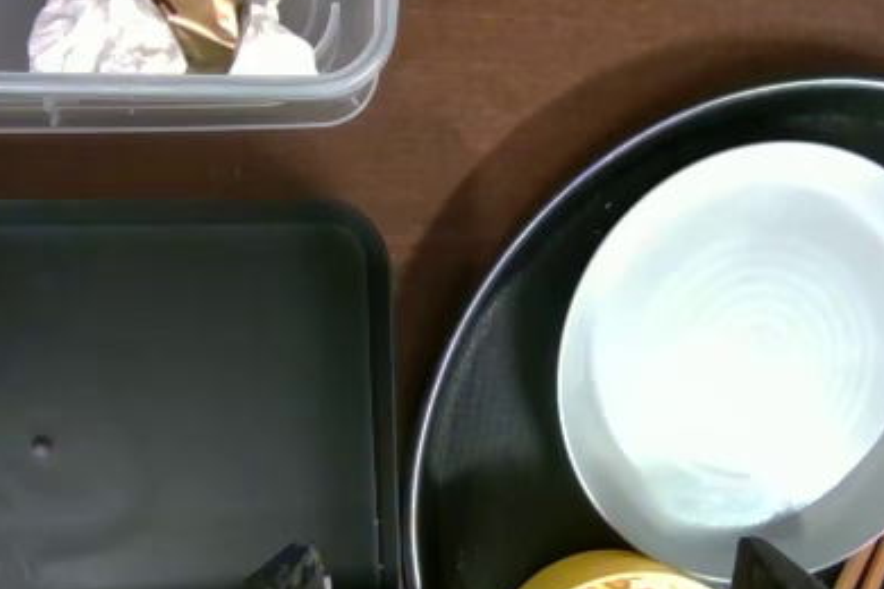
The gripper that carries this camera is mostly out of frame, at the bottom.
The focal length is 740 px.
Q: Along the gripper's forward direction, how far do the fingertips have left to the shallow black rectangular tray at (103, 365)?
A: 0.167 m
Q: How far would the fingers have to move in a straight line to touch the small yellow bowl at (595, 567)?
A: 0.220 m
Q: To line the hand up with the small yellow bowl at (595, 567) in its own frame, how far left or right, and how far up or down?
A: right 0.025 m, down 0.153 m
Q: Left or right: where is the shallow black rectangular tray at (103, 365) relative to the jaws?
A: left
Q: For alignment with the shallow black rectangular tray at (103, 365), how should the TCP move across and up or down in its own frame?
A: left 0.162 m, down 0.064 m
